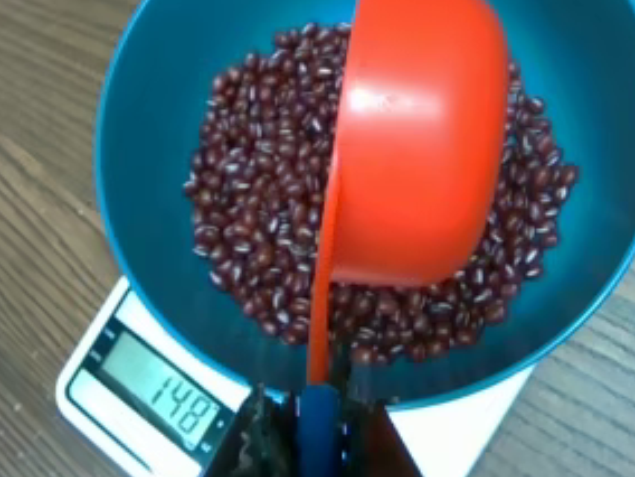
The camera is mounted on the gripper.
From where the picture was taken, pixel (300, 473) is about 0.072 metres away.
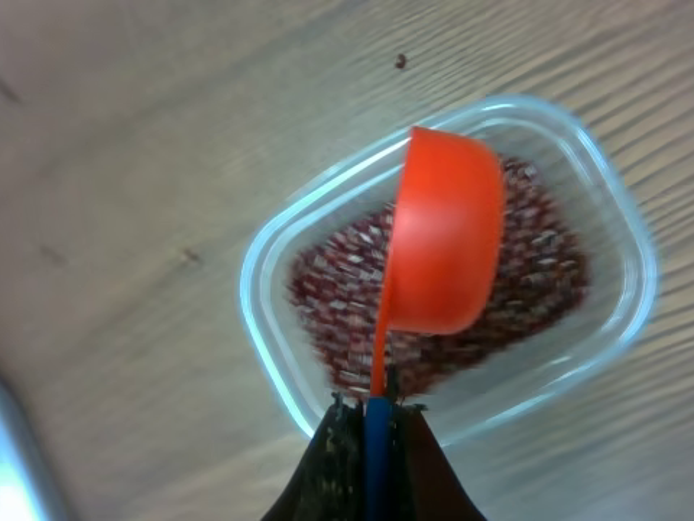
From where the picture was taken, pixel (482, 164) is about 0.127 metres away.
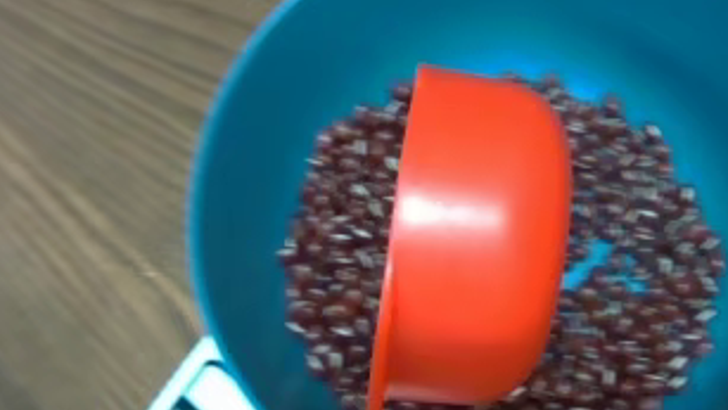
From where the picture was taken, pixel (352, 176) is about 0.253 metres away.
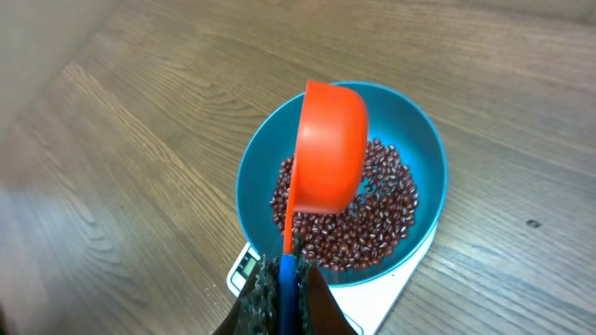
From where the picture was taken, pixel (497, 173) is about 0.284 metres away.
